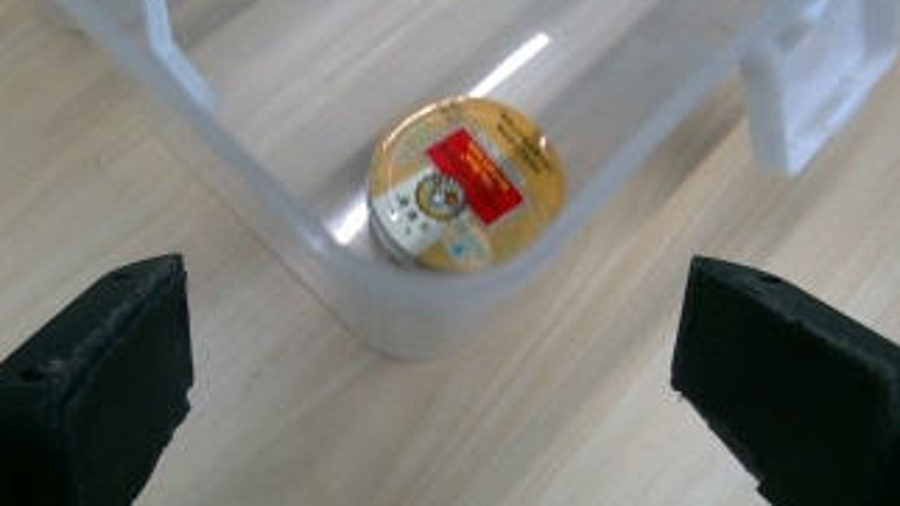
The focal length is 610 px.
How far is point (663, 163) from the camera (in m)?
0.25
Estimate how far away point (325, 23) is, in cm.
27.0
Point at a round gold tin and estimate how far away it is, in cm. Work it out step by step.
Location: (465, 180)
Edges: (370, 184), (563, 184)
Size in pixels = 563 - 370 = 193 px
Real size ~ 6.8 cm
Depth = focal length * real size / size in pixels = 610 * 6.8 / 193 = 21.5 cm
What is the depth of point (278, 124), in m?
0.25
